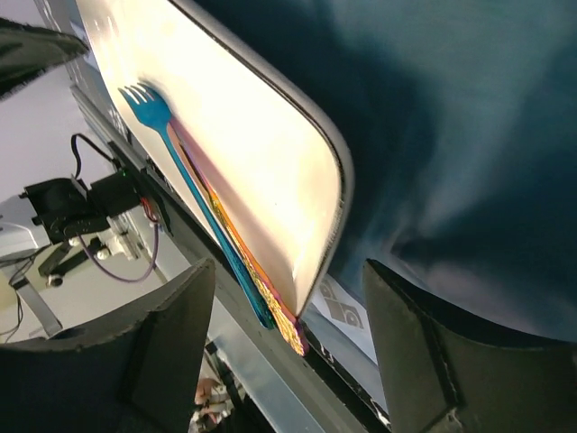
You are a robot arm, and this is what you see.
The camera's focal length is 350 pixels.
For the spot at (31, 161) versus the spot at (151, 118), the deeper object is the spot at (31, 161).
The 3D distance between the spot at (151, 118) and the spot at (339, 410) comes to 293mm.
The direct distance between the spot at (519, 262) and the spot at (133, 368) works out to 110mm.
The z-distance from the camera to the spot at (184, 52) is 189mm.
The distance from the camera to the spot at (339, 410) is 320mm.
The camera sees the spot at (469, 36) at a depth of 88mm.
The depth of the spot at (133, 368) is 73mm.
